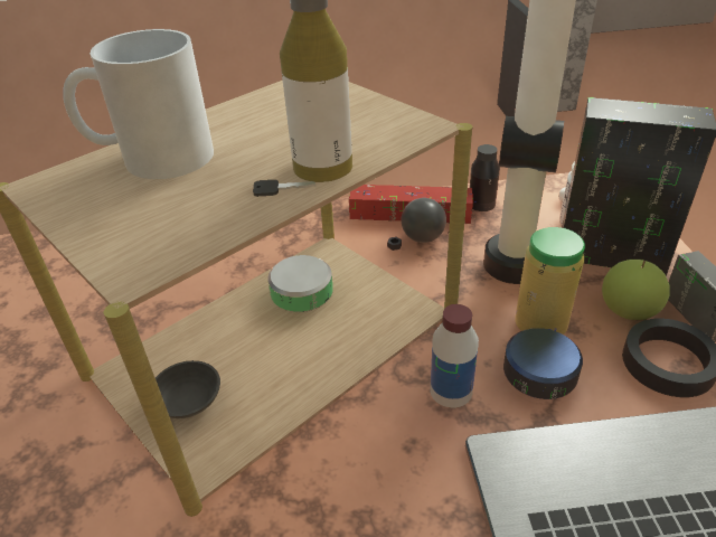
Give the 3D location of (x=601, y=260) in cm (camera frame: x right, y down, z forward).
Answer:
(33.9, -1.2, 86.5)

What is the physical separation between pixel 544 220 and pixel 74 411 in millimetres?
704

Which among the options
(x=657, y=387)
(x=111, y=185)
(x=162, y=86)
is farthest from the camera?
(x=657, y=387)

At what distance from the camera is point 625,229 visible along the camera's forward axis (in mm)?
825

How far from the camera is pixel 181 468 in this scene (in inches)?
21.95

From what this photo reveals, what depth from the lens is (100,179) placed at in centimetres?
58.7

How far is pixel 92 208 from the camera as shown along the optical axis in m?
0.548

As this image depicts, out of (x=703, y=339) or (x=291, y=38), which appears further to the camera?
(x=703, y=339)

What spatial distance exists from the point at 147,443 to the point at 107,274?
26.7cm

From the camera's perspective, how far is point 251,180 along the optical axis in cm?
57.4

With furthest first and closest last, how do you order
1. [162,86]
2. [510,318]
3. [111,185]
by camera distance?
[510,318]
[111,185]
[162,86]

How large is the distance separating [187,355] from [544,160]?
49.0 cm

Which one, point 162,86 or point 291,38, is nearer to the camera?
point 291,38

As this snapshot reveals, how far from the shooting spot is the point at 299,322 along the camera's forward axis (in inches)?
31.51

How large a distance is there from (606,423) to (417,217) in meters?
0.376

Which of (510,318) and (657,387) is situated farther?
(510,318)

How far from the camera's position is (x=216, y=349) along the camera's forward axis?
2.524ft

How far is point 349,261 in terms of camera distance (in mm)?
895

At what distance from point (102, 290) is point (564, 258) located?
0.473 m

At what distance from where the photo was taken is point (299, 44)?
49.5 centimetres

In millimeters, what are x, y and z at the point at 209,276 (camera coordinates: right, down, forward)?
(-212, 12, 889)

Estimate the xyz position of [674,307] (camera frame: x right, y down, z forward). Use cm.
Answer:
(40.9, 5.0, 80.3)

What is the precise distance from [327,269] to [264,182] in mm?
279
